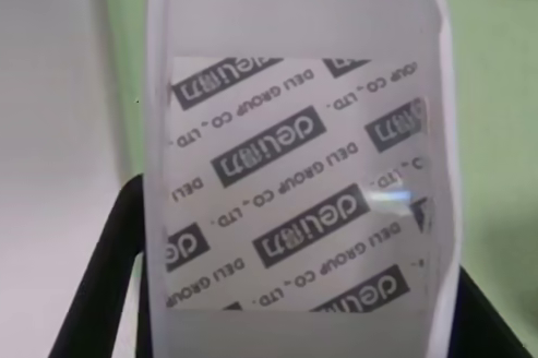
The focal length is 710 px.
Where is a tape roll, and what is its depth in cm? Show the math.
Position in the image: (301, 183)
Edges: (146, 226), (459, 227)
Size in the image = sqrt((459 - 146)**2 + (227 - 226)**2) = 313 px
True size ~ 3.6 cm
Distance from the camera = focal length * true size / size in the image = 710 * 3.6 / 313 = 8.2 cm
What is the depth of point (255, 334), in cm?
8.3
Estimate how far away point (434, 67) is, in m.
0.08
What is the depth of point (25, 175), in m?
0.30
